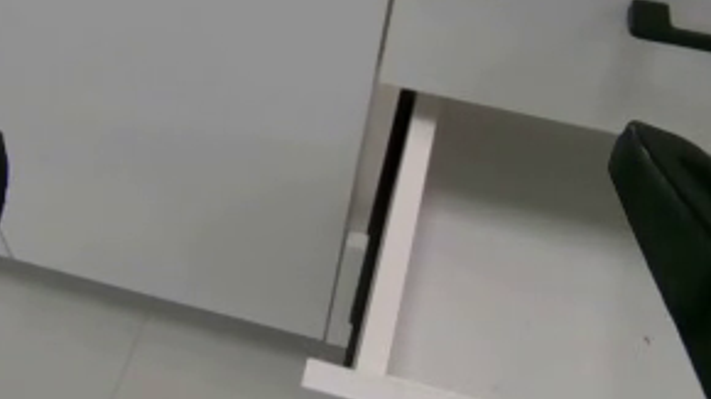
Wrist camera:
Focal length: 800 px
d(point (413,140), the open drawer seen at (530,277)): 18 centimeters
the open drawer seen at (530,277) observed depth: 68 centimeters
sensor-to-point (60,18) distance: 55 centimeters
